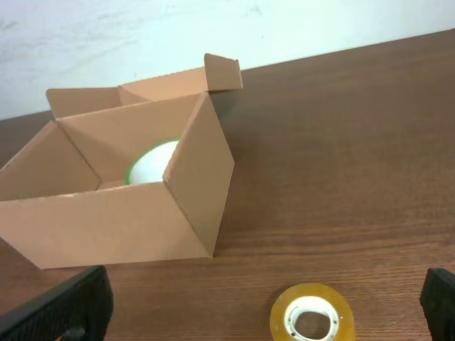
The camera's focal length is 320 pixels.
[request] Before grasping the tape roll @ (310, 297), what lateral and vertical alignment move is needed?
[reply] Right: 29 millimetres, down: 110 millimetres
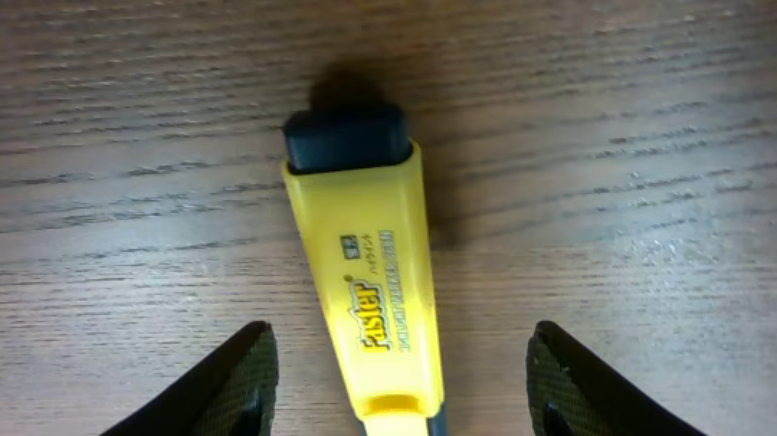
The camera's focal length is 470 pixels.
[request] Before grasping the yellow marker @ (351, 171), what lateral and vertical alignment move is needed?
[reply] Left: 8 millimetres, up: 38 millimetres
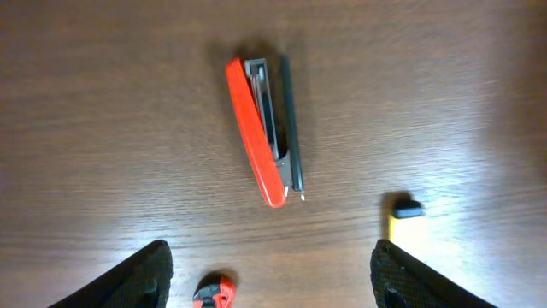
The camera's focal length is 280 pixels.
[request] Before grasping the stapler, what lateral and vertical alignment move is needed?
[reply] Left: 3 millimetres, up: 4 millimetres
